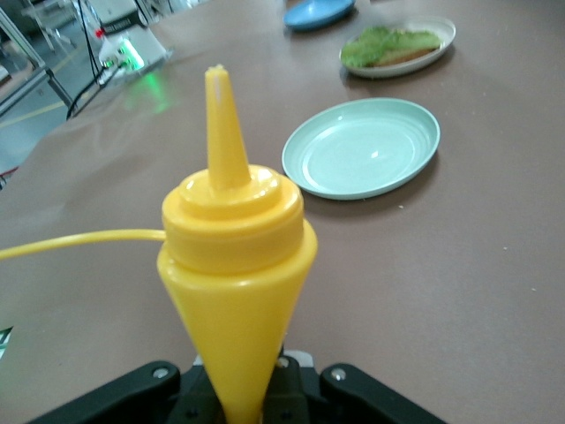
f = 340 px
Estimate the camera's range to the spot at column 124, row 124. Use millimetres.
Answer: 790 millimetres.
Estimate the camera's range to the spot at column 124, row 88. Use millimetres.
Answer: 990 millimetres.
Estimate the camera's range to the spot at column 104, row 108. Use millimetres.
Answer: 923 millimetres.
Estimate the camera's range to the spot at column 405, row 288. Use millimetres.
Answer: 305 millimetres.
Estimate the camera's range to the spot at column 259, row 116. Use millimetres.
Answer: 618 millimetres.
